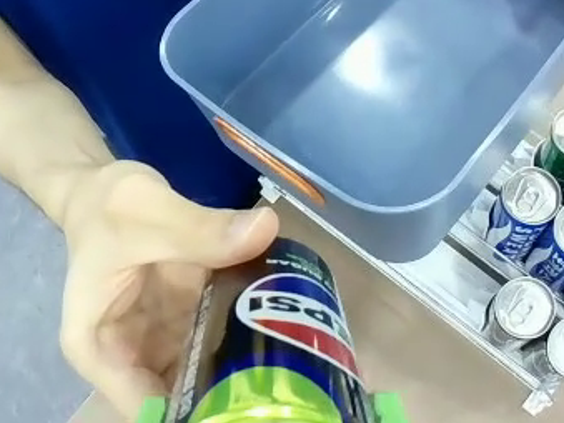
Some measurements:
### Give the depth of the tub at (x=405, y=67) relative to the camera. (in cm) Roughly is fine.
42

### Say whether the dispenser at (x=471, y=292) is located less than 80 cm from the camera that shot this.
yes

### The point at (x=313, y=114): how much farther than the Pepsi can at (x=275, y=417)? (in cm) Roughly is fine.
31

### Compute the depth of the point at (x=4, y=149) in camera coordinates. (in cm) Roughly is fine.
35

### How much farther off is the point at (x=42, y=403) than the point at (x=338, y=164)? (in cm) Roughly is fine.
117

### Depth check: is the point at (x=47, y=262) in front of the point at (x=288, y=215) from the camera's point of view?
no

### What's the range from the camera to the point at (x=267, y=52)? (in cm) Roughly is fine.
43

